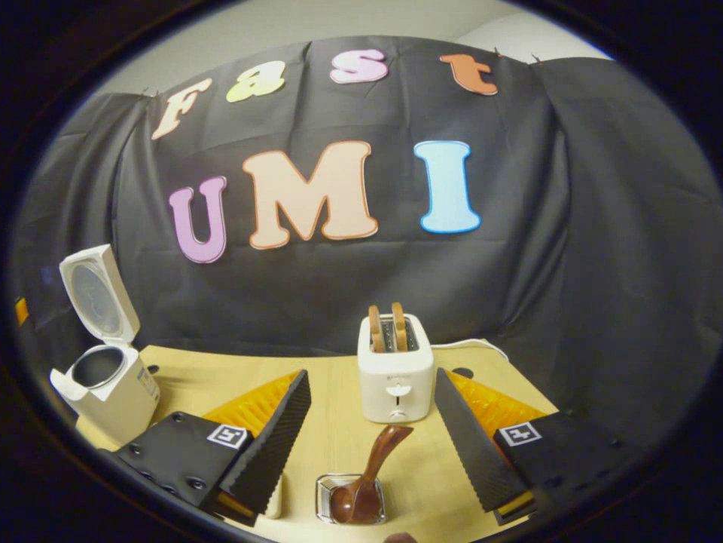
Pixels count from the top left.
Is point (327, 443) more remote from the camera than point (430, 339)? Answer in JSON. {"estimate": false}
What is the distance between the camera and point (226, 246) in centimeters? Answer in JSON. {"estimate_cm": 66.4}
I want to know how far point (327, 443) is from point (226, 246). In centimeters, please. Answer in JSON. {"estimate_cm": 65.3}
Report the depth value at point (516, 288). In centimeters, please. Answer in JSON. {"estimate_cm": 61.0}
Point (308, 182) is how far from the camera in centimeters? Answer in JSON. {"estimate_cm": 61.2}
